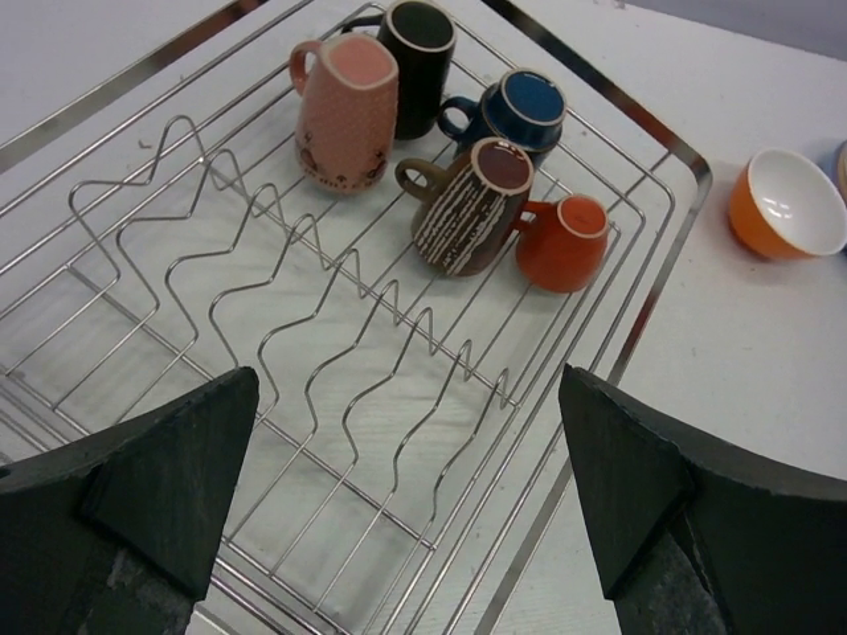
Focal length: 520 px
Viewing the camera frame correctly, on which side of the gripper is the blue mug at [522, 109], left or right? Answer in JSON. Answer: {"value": "right"}
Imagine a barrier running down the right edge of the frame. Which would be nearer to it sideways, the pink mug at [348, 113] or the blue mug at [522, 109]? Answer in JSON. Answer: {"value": "the blue mug"}
